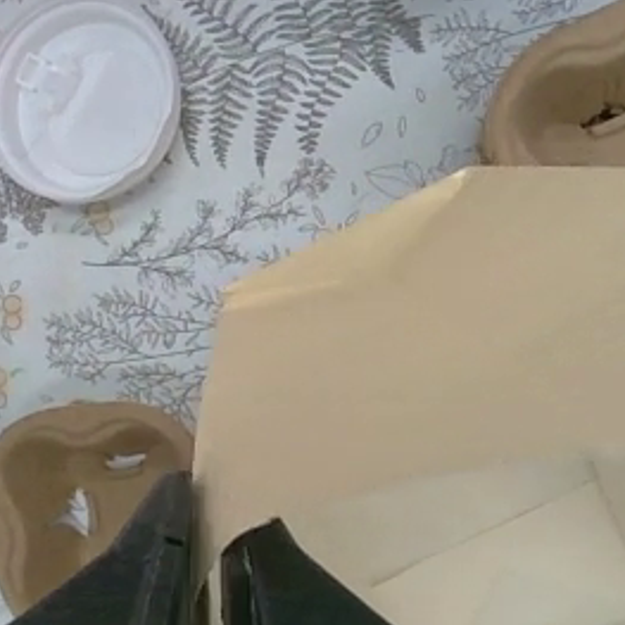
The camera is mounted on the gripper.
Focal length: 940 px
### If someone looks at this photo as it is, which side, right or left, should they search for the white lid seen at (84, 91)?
left

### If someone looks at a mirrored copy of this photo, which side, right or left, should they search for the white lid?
right

